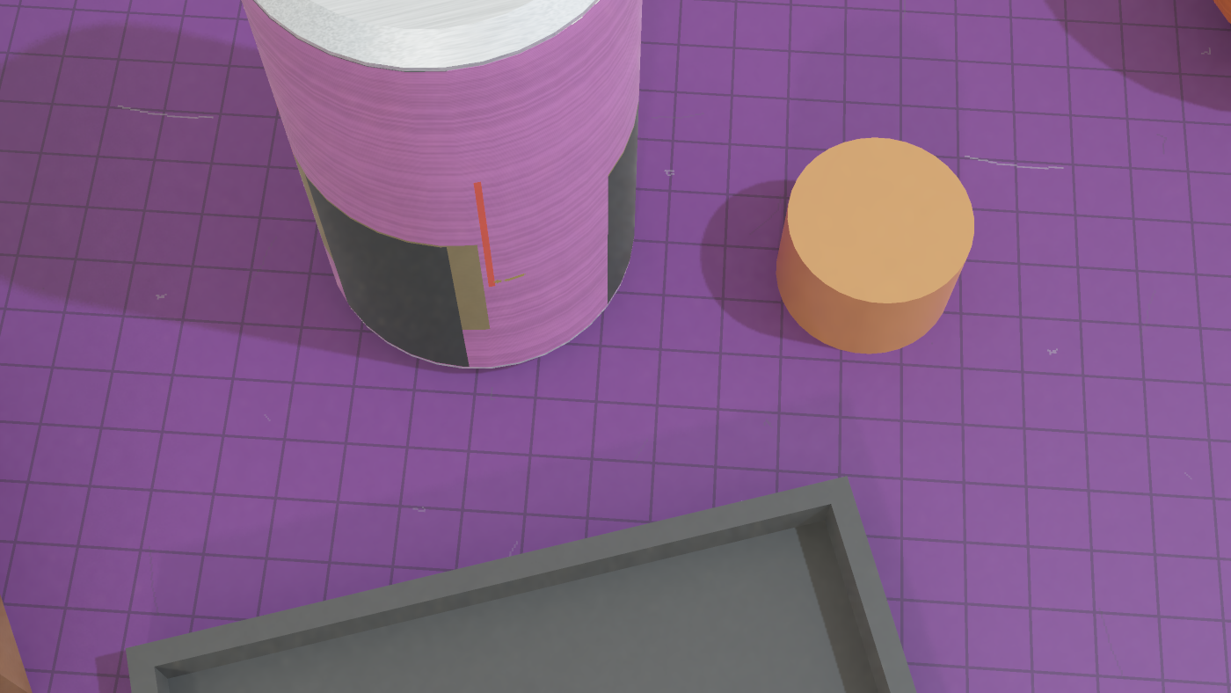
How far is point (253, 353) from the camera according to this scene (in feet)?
1.18

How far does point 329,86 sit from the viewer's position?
0.852ft

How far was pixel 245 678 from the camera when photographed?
328 mm

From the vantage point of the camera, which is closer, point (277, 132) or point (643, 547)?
point (643, 547)

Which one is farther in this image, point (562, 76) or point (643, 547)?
point (643, 547)

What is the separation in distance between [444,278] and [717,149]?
91 mm

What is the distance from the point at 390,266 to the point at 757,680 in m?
0.11

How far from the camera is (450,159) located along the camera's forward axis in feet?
0.90

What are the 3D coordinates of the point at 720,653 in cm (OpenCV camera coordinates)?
(2.0, 6.0, 33.0)

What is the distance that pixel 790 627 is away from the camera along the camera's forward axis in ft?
1.09

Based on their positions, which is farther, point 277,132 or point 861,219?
point 277,132

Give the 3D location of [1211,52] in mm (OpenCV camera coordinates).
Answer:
(137, -68, 389)

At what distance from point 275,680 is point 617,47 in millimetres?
141

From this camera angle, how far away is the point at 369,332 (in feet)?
1.18

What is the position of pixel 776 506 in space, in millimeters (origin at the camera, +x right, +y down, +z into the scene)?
(31, 31, 331)

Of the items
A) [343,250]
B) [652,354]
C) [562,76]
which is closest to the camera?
[562,76]

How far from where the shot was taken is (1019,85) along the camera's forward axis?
0.39 meters

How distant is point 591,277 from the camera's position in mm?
336

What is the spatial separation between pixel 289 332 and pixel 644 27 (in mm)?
108

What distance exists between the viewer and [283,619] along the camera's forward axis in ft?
1.05

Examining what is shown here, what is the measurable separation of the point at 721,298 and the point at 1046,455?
75 millimetres

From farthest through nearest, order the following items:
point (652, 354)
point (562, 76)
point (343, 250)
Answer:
point (652, 354) → point (343, 250) → point (562, 76)

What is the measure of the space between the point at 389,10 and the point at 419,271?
7.4 centimetres
